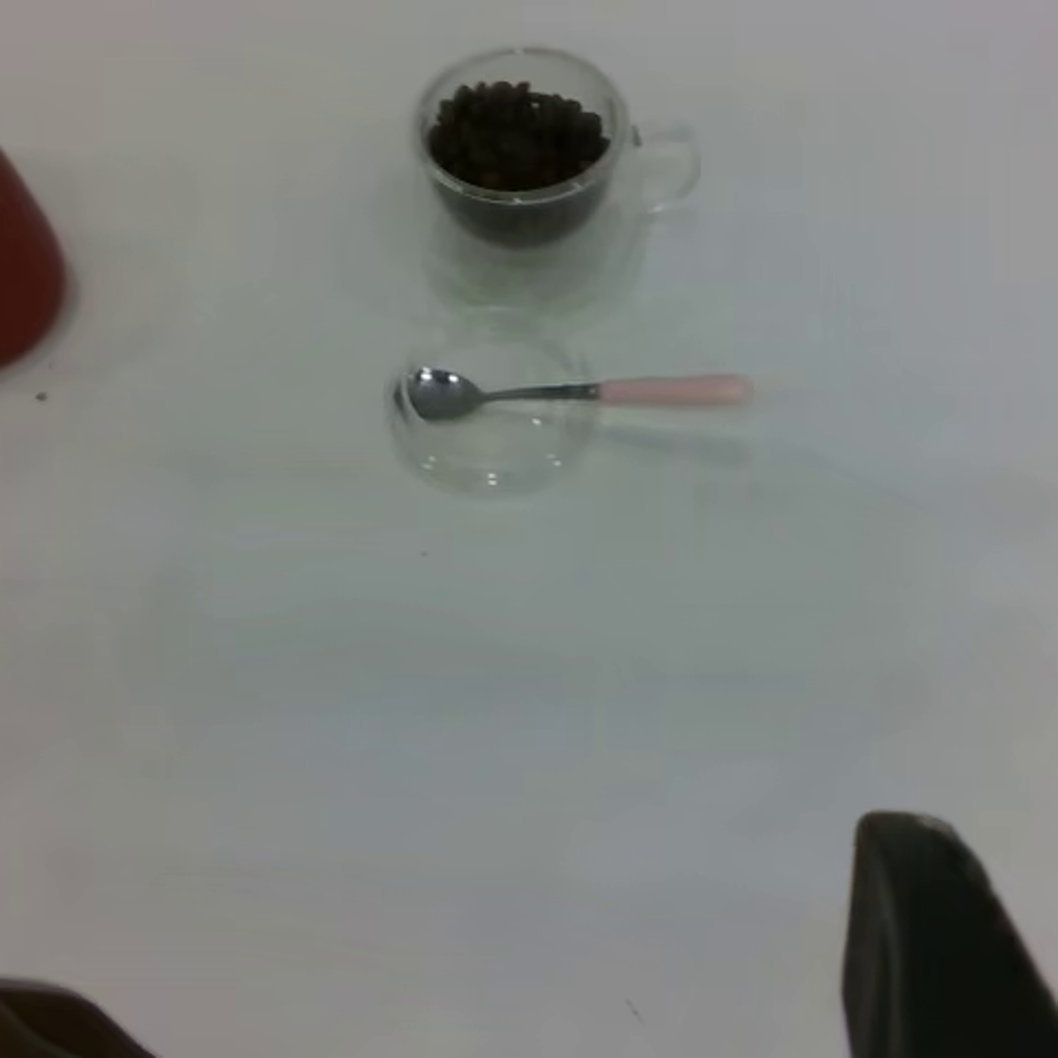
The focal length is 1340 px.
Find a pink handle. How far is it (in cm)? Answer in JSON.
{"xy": [702, 391], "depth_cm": 56.6}
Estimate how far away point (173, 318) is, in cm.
60.2
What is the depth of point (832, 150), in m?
0.627
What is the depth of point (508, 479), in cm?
55.1
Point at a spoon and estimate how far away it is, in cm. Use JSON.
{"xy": [441, 395], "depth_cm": 56.6}
